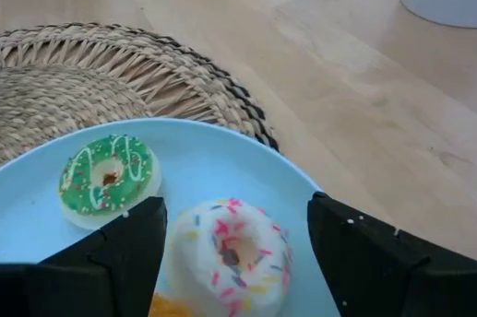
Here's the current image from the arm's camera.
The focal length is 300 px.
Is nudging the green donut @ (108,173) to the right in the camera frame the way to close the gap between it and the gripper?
yes

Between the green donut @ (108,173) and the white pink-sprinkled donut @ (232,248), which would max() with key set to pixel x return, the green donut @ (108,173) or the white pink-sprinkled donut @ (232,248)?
the white pink-sprinkled donut

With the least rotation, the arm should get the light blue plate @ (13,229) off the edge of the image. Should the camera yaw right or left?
right

